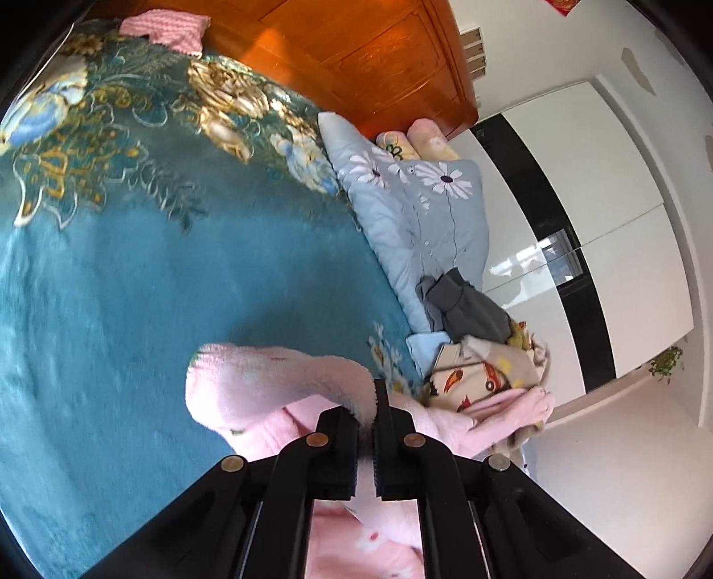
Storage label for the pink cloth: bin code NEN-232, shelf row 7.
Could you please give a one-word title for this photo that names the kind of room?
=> Bedroom
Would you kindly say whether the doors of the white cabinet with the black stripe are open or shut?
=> The cabinet doors are shut.
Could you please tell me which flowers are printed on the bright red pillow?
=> The pillow is light blue-grey, with daisies.
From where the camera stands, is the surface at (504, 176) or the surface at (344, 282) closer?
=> The surface at (344, 282)
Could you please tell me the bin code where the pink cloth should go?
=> The pink cloth should go in bin NEN-232.
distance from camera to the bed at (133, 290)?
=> 155 mm
